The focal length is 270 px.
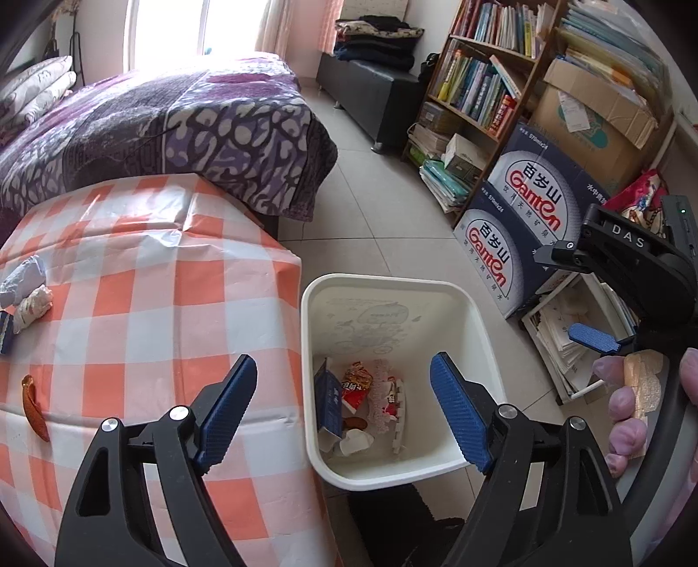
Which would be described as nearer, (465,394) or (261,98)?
(465,394)

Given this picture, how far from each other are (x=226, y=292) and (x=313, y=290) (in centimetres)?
9.2

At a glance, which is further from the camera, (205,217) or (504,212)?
(504,212)

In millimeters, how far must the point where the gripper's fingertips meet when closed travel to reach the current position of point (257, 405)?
120

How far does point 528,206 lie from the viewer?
1.900 ft

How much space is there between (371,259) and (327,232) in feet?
0.475

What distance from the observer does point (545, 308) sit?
605 mm

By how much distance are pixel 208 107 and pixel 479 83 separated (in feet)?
2.914

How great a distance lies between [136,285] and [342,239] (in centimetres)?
56.5

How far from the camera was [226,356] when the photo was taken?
22.0 cm

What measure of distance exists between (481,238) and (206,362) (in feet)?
2.632

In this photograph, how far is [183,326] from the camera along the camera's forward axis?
22.4cm

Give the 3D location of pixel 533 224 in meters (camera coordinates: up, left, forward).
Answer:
(0.171, -0.506, 0.574)

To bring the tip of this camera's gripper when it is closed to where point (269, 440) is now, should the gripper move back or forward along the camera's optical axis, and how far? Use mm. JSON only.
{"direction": "forward", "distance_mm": 57}

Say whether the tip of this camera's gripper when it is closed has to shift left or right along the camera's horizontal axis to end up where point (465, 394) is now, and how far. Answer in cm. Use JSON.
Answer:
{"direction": "right", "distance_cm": 4.3}

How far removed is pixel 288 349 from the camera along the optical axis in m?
0.245

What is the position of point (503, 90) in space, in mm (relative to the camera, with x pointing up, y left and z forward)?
(628, -504, 560)

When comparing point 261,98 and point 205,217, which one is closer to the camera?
point 205,217

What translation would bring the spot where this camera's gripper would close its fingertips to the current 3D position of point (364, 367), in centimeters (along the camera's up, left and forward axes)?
(-11.0, -3.8, 35.1)

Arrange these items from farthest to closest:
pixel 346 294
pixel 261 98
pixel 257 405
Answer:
1. pixel 261 98
2. pixel 346 294
3. pixel 257 405

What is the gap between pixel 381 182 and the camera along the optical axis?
0.985m

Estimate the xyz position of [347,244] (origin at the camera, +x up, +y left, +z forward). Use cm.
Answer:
(11.9, -1.1, 72.4)

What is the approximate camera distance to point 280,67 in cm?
72.4

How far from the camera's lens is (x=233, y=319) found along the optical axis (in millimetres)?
243

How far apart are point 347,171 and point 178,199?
77.5cm

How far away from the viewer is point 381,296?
0.332 metres

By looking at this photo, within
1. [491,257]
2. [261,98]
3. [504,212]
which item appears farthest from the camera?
[491,257]
